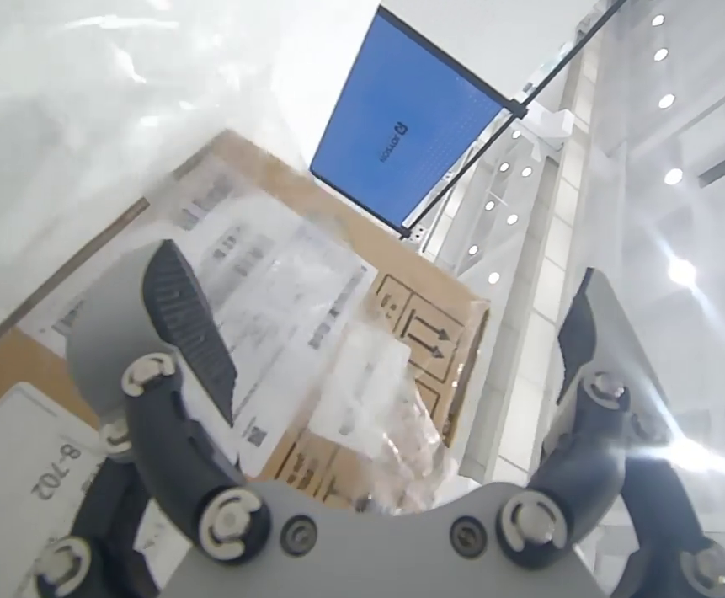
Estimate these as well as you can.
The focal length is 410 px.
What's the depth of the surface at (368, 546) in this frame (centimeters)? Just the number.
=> 6.0
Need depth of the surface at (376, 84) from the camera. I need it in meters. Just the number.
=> 2.398
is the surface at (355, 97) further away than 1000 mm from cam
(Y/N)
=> Y.
